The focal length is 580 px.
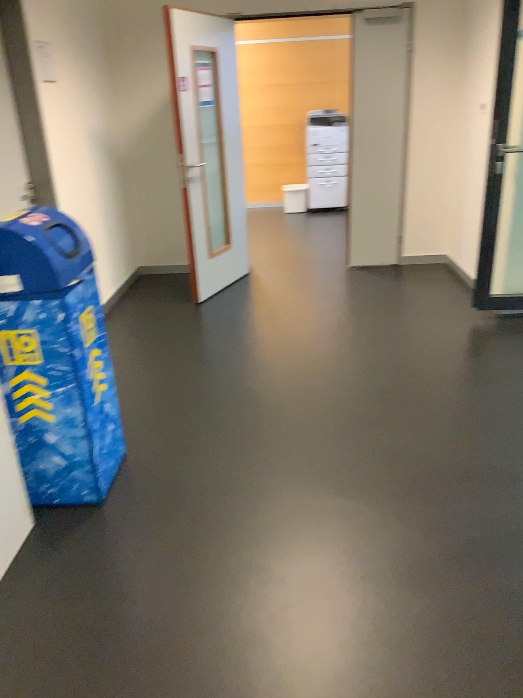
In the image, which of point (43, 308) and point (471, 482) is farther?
point (471, 482)

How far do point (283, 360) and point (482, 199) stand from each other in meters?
1.47

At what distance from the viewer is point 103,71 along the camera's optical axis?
458 cm

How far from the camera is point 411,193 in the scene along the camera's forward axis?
4918mm

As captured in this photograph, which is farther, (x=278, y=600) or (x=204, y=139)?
(x=204, y=139)

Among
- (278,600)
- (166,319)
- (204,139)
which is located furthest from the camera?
(204,139)

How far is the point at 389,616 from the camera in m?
1.70

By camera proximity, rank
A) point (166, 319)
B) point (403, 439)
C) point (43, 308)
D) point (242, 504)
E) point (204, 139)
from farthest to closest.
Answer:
point (204, 139) > point (166, 319) > point (403, 439) > point (242, 504) > point (43, 308)

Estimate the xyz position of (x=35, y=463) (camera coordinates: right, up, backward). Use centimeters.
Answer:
(-84, -46, -216)

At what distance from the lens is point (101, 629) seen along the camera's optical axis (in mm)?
1716

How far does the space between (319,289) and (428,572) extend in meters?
3.06

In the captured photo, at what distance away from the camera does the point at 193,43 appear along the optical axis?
13.5 feet

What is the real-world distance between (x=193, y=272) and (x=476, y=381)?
223 cm

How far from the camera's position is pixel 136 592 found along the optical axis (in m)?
1.84

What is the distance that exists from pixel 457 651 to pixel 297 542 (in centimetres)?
61

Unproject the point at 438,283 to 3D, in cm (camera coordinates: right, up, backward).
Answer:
(141, 46, -457)

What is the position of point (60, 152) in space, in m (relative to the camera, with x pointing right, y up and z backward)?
(-1.28, 1.21, -3.71)

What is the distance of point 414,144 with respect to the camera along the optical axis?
4.76 metres

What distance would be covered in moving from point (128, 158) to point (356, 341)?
2636mm

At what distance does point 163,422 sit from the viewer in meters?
2.84

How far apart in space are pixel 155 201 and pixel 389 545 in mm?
3808

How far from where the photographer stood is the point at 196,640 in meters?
1.66

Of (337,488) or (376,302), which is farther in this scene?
(376,302)
